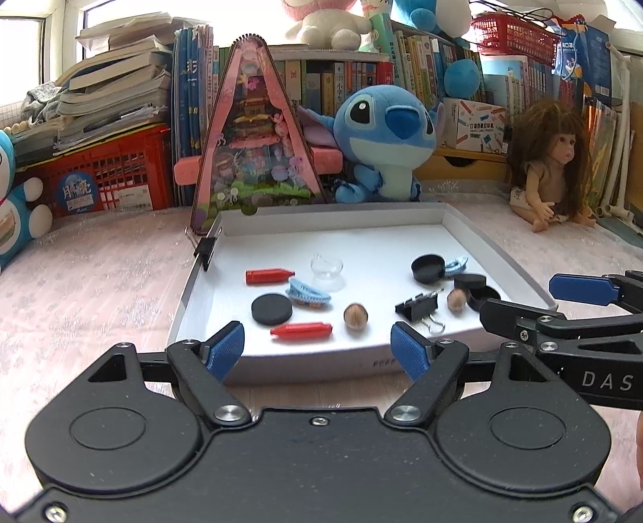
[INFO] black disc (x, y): (x=272, y=308)
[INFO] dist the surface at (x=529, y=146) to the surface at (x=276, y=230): 447 mm
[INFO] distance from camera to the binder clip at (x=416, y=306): 228 mm
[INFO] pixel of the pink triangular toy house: (x=253, y=133)
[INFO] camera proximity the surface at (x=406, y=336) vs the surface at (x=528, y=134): the surface at (x=406, y=336)
